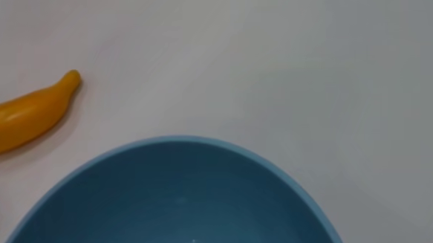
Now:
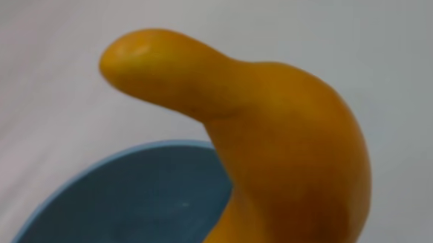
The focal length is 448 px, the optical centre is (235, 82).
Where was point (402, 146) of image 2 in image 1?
[414, 156]
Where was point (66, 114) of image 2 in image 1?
[108, 74]
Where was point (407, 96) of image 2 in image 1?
[426, 111]
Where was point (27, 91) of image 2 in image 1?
[74, 45]
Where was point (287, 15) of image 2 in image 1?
[324, 16]
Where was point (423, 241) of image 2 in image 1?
[419, 242]
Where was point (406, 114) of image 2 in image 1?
[422, 128]
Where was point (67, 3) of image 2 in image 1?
out of view
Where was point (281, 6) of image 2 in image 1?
[320, 5]
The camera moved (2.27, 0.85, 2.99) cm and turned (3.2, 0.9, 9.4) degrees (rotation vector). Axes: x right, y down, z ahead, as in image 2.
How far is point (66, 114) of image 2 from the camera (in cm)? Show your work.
Match in image 1: (108, 74)
Lens distortion: small
Without the rotation = (108, 74) rotated by (-3.2, -0.9, -9.4) degrees = (103, 121)
Disparity in x = 103 - 66 = 37 px
Pixels from centre = 103 - 235 = -132 px
Depth = (focal length * move right - pixels from centre * move ahead) / disparity = (448 * 2.27 - (-132) * 2.99) / 37 = (1016.96 - (-394.68)) / 37 = 1411.64 / 37 = 38.2 cm
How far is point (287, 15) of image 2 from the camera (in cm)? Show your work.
Match in image 1: (324, 16)
Lens distortion: small
Without the rotation = (324, 16) rotated by (-3.2, -0.9, -9.4) degrees = (306, 29)
Disparity in x = 306 - 287 = 19 px
Pixels from centre = 306 - 235 = 71 px
Depth = (focal length * move right - pixels from centre * move ahead) / disparity = (448 * 2.27 - 71 * 2.99) / 19 = (1016.96 - 212.29) / 19 = 804.67 / 19 = 42.4 cm
